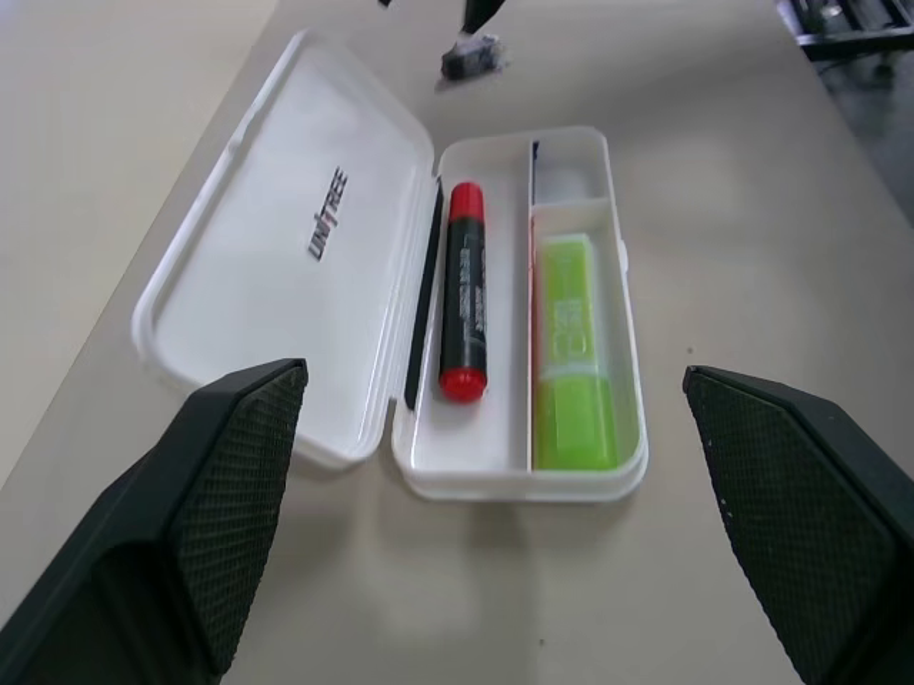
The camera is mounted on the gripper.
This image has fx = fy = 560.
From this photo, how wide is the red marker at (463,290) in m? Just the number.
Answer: 0.018
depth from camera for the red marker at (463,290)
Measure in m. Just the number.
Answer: 0.251
